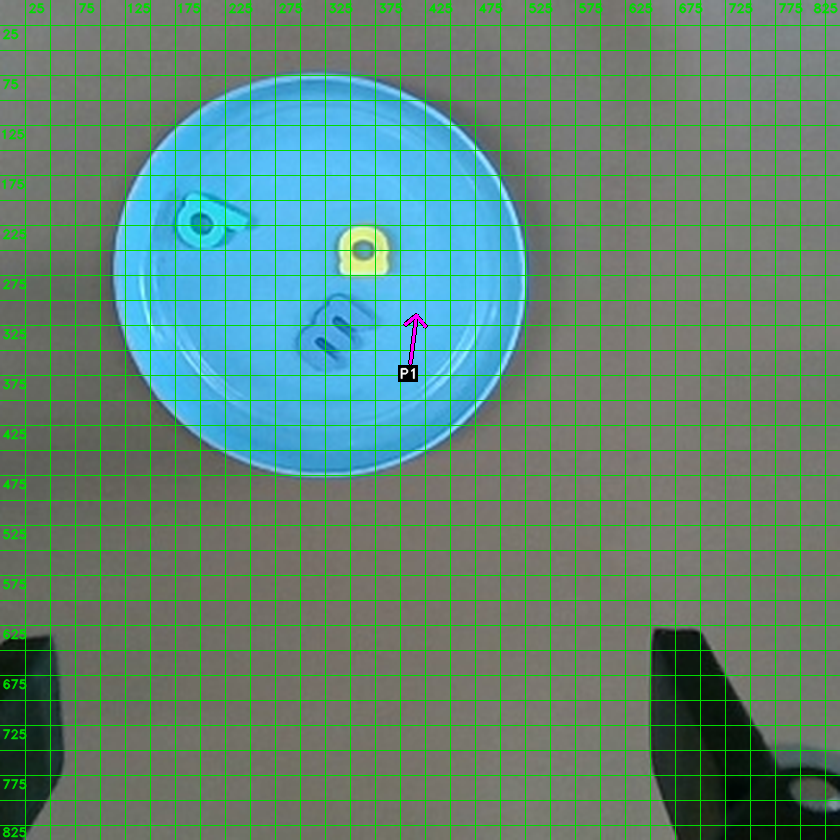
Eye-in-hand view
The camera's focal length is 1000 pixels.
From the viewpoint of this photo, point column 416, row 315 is 50.3 centimeters away.
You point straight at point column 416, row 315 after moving 0.6 centimeters right and 1.2 centimeters up.
